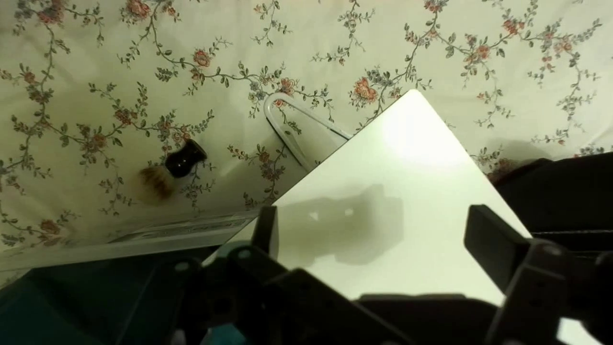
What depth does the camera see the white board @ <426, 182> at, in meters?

About 0.247m.

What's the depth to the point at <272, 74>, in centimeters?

That's 50.0cm.

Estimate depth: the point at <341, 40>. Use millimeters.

Around 495mm.

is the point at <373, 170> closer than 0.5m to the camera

Yes

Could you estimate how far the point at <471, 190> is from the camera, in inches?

Somewhere near 9.9in.

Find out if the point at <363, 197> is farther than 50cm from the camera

No

